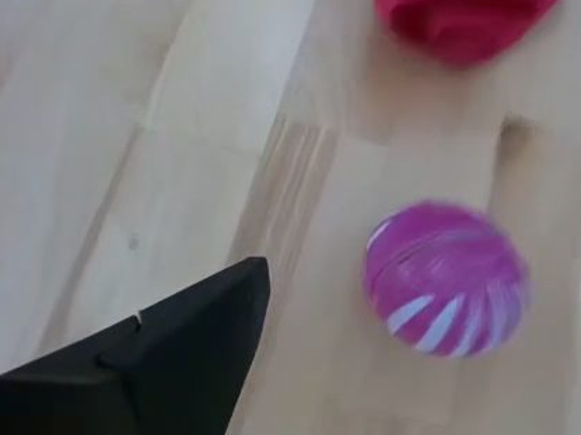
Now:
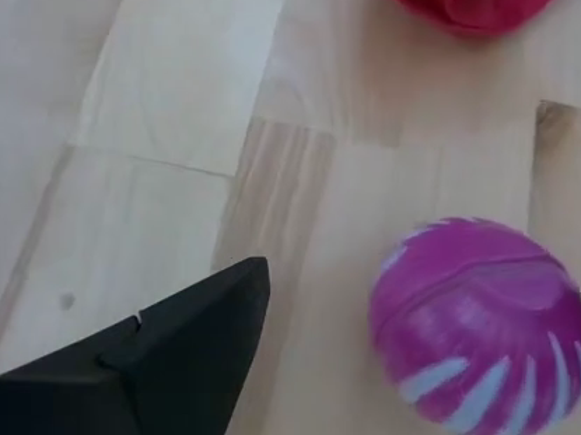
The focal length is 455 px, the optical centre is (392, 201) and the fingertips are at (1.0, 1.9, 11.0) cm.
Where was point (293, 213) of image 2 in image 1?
[302, 192]
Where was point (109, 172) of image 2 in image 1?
[168, 149]
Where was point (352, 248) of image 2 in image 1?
[346, 222]
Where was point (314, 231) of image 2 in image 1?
[317, 207]
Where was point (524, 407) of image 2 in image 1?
[472, 330]
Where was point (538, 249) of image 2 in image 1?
[488, 226]
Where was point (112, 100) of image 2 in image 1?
[172, 92]
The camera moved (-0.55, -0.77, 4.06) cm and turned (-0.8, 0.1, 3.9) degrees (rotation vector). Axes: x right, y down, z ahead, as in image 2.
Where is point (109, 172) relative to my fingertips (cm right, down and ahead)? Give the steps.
Same point in image 1: (168, 149)
Lens distortion: small
With the camera's turn undone = (168, 149) rotated by (0.8, -0.1, -3.9) degrees = (163, 158)
Shift in x = 163 - 109 = 54 px
Pixels from centre = 163 - 392 = -229 px
Depth = (focal length * move right - pixels from centre * move ahead) / shift = (455 * (-0.55) - (-229) * 4.06) / 54 = (-250.25 - (-929.74)) / 54 = 679.49 / 54 = 12.6 cm
Right of the camera = (x - centre x) * depth / focal length = (109 - 392) * 12.6 / 455 = -7.8 cm
Down from the camera = (y - centre y) * depth / focal length = (172 - 201) * 12.6 / 455 = -0.8 cm
From the fingertips = (right, down, depth) - fingertips = (-7.8, -0.8, 12.6) - (1.0, 1.9, 11.0) = (-8.8, -2.7, 1.6) cm
Between the fingers? no
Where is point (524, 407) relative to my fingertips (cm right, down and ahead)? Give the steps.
Same point in image 1: (472, 330)
Lens distortion: small
With the camera's turn undone = (472, 330) rotated by (0.8, -0.1, -3.9) degrees = (479, 317)
Shift in y = 317 - 407 = -90 px
Pixels from centre = 317 - 201 = 116 px
Depth = (focal length * move down - pixels from centre * move ahead) / shift = (455 * (-0.77) - 116 * 4.06) / (-90) = (-350.35 - 470.96) / (-90) = -821.31 / (-90) = 9.1 cm
Right of the camera = (x - centre x) * depth / focal length = (524 - 392) * 9.1 / 455 = 2.6 cm
Down from the camera = (y - centre y) * depth / focal length = (407 - 201) * 9.1 / 455 = 4.1 cm
From the fingertips = (right, down, depth) - fingertips = (2.6, 4.1, 9.1) - (1.0, 1.9, 11.0) = (1.6, 2.2, -1.9) cm
Between the fingers? maybe
